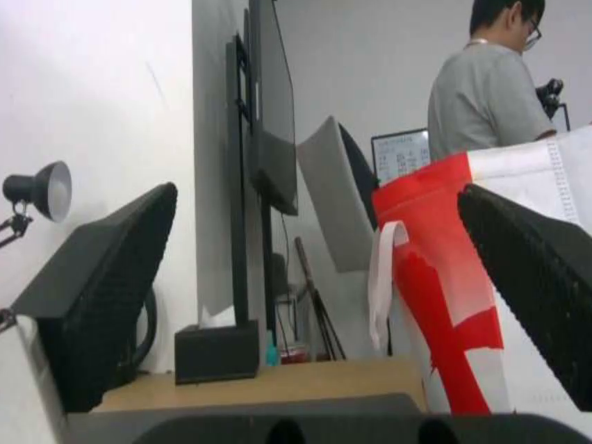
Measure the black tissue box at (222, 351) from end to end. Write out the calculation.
True size: about 21.0 cm
Endpoints: (174, 355), (258, 349)
Apparent size = sqrt((258 - 174)^2 + (355 - 349)^2) = 84 px
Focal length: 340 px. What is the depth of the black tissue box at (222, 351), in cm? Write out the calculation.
Distance from the camera = focal length * true size / apparent size = 340 * 21.0 / 84 = 85.0 cm
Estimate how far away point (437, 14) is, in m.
3.469
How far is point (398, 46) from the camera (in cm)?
349.6
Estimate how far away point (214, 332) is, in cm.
84.3
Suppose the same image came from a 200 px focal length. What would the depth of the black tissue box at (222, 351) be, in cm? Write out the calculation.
Distance from the camera = focal length * true size / apparent size = 200 * 21.0 / 84 = 50.0 cm
